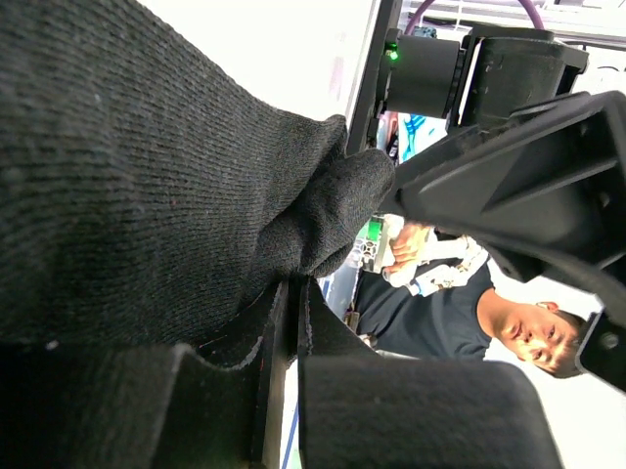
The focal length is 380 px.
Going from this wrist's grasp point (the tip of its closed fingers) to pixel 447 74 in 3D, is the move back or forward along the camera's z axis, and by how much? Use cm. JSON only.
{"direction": "forward", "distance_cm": 15.1}

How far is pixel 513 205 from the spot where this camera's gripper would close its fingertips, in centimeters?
9.3

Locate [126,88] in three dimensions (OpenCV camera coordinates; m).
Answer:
(-0.031, -0.025, 0.064)

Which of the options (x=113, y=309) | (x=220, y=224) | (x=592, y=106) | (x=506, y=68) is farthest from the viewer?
(x=506, y=68)

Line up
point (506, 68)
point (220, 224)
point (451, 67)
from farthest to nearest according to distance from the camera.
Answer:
point (451, 67) → point (506, 68) → point (220, 224)

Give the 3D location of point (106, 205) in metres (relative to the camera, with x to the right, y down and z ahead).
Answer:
(-0.033, -0.005, 0.061)

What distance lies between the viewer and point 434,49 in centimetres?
30.3

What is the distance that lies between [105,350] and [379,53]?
0.320 meters

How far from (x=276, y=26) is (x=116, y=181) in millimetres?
91

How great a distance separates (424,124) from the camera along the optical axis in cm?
68.3

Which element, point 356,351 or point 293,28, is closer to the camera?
point 356,351

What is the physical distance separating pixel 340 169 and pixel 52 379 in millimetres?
124

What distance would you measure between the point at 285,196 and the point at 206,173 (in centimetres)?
4.6

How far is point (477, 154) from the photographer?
5.86 inches

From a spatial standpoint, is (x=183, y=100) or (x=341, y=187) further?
(x=341, y=187)

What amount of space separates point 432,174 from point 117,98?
4.70 inches

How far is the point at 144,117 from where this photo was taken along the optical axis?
0.069 metres

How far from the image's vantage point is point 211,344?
81 mm

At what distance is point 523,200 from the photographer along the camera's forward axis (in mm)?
149

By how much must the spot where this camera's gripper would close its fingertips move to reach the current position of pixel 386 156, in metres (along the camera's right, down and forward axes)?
(0.036, -0.050, 0.006)

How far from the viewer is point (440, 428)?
0.097ft

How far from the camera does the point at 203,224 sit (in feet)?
0.306

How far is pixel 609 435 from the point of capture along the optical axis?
116.9cm

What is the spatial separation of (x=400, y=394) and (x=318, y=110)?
0.189m

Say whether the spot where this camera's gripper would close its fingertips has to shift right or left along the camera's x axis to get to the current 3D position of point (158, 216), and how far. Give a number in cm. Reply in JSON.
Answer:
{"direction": "left", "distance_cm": 2.5}

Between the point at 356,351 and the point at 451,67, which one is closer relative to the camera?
the point at 356,351

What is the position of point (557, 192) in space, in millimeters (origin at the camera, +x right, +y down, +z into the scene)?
(100, -18, 155)
